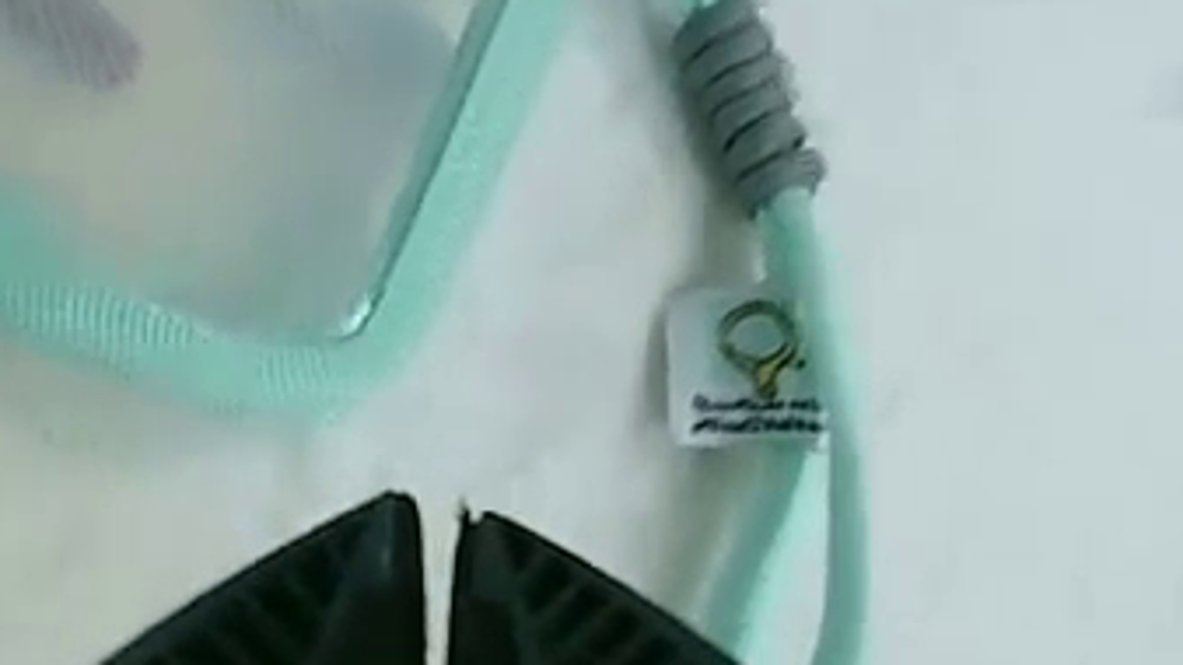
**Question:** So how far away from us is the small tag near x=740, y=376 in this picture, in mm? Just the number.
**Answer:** 249

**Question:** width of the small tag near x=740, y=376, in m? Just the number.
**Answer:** 0.021

